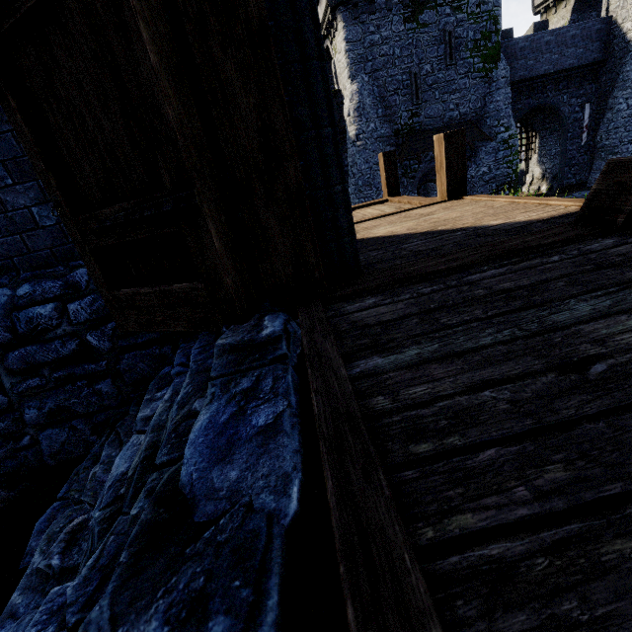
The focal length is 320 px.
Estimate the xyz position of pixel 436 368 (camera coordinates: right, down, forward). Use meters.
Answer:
(0.49, 0.21, 1.28)

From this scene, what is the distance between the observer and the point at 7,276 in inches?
116

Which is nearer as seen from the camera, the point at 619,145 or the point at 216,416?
the point at 216,416

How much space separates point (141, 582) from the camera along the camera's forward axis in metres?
0.81

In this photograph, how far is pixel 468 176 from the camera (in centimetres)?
2255

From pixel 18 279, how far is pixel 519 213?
492 cm

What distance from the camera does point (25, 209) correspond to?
2.82m

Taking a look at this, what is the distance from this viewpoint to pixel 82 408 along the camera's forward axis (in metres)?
2.83

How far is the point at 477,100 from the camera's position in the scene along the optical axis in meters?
20.8

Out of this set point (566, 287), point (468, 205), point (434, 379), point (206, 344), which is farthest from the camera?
point (468, 205)

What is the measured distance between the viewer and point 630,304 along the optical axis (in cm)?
139

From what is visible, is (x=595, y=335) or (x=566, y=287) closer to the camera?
(x=595, y=335)

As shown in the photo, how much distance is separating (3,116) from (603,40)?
118 feet

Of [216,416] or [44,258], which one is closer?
[216,416]

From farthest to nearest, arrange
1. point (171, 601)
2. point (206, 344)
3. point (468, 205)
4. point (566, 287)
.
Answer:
point (468, 205), point (206, 344), point (566, 287), point (171, 601)

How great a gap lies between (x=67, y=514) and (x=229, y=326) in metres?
1.67

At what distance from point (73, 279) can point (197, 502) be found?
2692 mm

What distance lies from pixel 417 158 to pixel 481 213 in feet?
69.3

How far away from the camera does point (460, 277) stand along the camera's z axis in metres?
2.09

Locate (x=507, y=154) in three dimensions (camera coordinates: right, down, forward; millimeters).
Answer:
(13067, -11041, 21609)

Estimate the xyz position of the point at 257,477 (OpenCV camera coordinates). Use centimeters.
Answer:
(-19, 54, 105)

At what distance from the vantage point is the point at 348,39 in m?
18.9

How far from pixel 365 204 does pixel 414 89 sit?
58.0 ft
